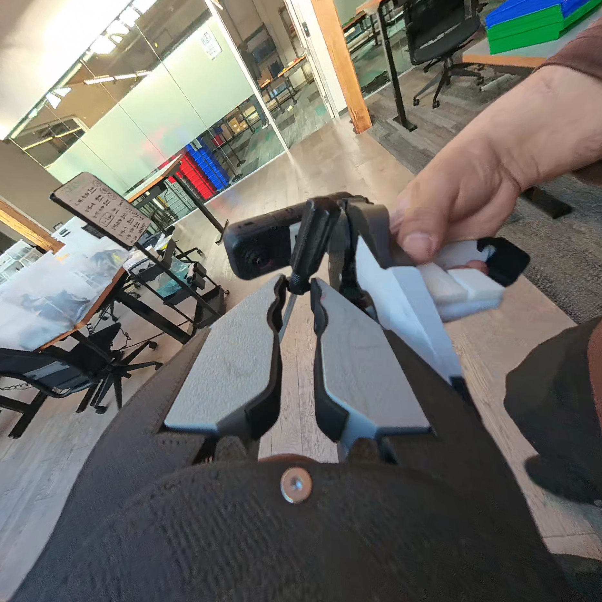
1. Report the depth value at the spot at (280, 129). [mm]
Its depth is about 4533 mm.
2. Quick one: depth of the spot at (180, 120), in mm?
Estimated at 4147 mm.
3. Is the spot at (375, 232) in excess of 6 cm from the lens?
Yes
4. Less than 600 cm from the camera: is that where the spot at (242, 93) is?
Yes
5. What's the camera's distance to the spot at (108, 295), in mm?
1652 mm, roughly.
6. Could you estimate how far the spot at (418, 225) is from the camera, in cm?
The camera is 13.6 cm from the spot at (418, 225).
